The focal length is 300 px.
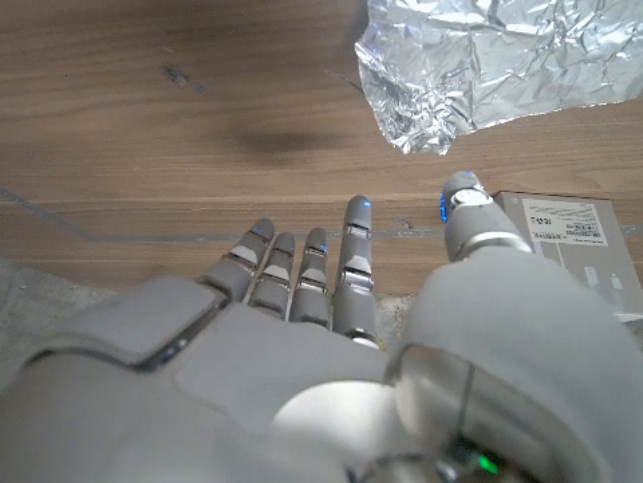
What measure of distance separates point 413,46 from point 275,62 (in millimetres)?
77

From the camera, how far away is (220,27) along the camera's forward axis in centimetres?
16.2

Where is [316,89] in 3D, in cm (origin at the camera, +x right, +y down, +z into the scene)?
(-0.2, -8.8, 19.0)

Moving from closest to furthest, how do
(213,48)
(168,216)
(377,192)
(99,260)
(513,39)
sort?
(513,39) < (213,48) < (377,192) < (168,216) < (99,260)

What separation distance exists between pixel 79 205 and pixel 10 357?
382 millimetres

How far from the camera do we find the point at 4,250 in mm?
484

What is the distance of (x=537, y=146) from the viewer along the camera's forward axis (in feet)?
0.710

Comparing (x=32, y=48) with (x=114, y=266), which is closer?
(x=32, y=48)

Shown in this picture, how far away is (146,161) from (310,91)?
16.3cm

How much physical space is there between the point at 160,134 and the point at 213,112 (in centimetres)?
5.5

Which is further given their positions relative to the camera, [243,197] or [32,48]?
[243,197]

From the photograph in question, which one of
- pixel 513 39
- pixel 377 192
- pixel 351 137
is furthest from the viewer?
pixel 377 192

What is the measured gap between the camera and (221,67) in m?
0.182

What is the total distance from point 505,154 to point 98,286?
753 mm

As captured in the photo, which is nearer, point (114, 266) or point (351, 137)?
point (351, 137)

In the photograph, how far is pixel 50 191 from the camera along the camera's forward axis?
1.052 ft

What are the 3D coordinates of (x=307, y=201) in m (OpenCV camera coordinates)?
(-0.013, -0.037, 0.306)

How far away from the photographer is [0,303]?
518 mm

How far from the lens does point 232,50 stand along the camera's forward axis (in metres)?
0.172

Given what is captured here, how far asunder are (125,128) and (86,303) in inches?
23.28

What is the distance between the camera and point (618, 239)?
248 millimetres

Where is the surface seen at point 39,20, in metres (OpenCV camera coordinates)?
(-0.147, -0.106, 0.169)

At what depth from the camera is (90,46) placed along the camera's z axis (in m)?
0.178
